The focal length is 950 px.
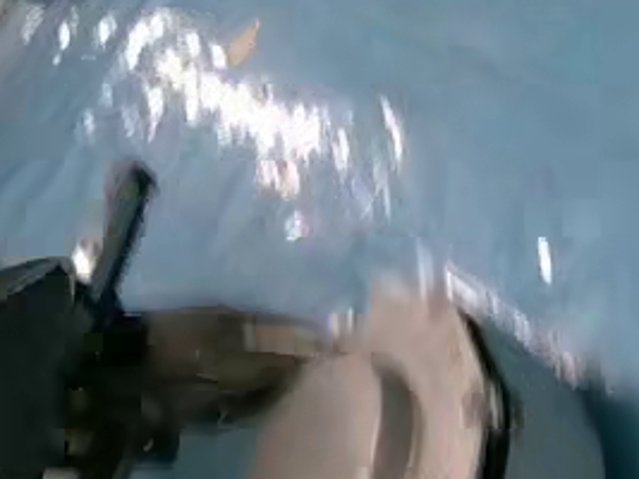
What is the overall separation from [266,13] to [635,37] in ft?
0.830

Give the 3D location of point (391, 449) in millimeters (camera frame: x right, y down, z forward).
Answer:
(13, 38, 171)

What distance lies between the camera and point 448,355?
0.587 feet

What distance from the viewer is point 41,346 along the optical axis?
0.092 metres

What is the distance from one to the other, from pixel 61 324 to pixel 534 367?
0.357 feet

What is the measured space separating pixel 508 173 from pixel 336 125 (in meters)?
0.109

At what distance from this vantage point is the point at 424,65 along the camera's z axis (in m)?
0.327

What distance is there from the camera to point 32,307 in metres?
0.090

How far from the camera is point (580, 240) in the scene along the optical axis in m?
0.231

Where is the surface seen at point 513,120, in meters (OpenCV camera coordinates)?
(0.056, -0.034, 0.274)

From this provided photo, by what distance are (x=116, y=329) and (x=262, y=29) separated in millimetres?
249

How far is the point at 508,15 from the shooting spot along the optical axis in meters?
0.300

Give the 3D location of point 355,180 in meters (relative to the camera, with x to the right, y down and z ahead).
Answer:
(0.012, -0.020, 0.331)

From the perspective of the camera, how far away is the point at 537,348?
227 millimetres

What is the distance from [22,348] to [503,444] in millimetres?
98

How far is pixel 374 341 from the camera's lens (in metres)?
0.203

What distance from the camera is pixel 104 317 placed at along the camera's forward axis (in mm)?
253
